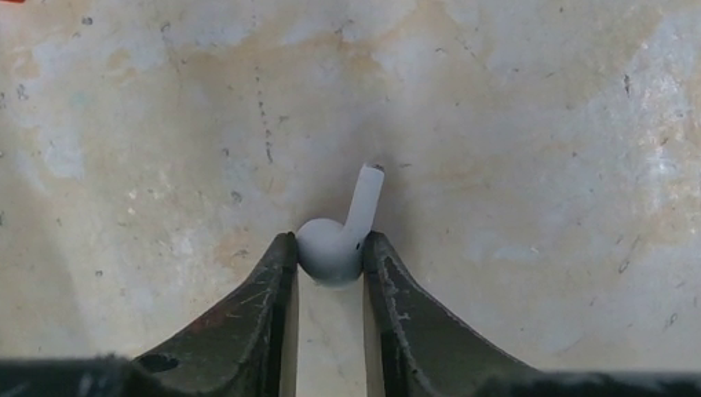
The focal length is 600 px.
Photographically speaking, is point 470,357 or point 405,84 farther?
point 405,84

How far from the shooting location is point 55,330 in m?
0.18

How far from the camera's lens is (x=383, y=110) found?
0.14 metres

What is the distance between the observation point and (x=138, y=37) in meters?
0.15

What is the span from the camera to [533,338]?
0.495 ft

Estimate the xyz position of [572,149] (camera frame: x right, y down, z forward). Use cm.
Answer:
(5.2, -1.2, 14.0)

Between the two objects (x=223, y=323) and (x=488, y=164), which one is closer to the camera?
(x=223, y=323)

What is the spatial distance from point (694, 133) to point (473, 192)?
0.05 metres

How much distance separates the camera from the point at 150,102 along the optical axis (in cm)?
15.6

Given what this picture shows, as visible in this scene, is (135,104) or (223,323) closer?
(223,323)

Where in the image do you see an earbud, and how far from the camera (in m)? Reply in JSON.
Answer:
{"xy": [335, 243], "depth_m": 0.140}

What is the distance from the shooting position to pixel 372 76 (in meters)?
0.14

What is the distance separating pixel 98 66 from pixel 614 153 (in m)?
0.13

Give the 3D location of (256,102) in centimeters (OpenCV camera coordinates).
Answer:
(-2.4, -2.4, 15.1)

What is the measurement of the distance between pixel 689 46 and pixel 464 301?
0.08 metres

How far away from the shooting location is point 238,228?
159mm

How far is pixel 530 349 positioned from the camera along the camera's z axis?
15.2 cm
